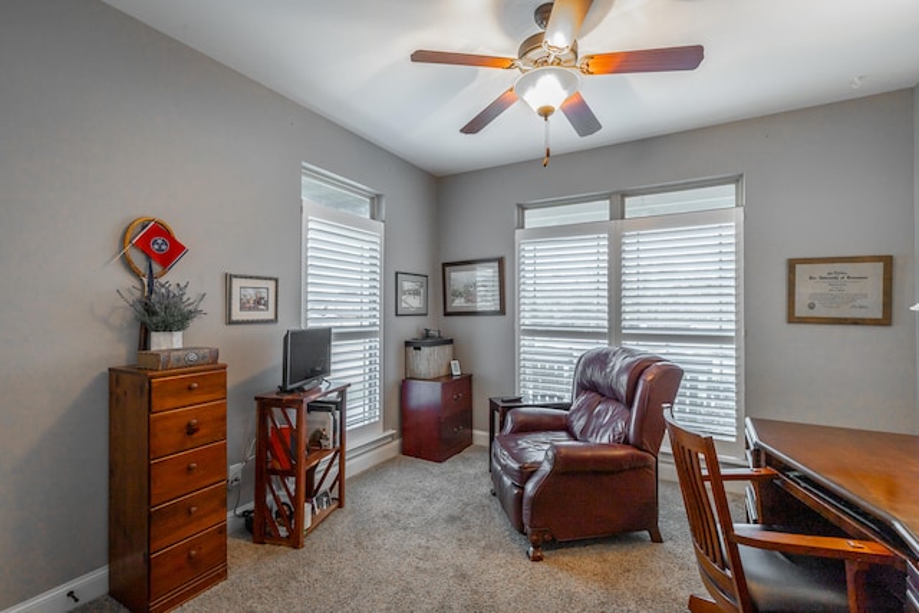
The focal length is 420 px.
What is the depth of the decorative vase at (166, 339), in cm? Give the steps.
Endpoints: (148, 341), (183, 340)
True size ≈ 17.3 cm
Size in pixels = sqrt((183 - 148)^2 + (341 - 340)^2) = 35 px
Depth = focal length * true size / size in pixels = 420 * 17.3 / 35 = 207.6 cm
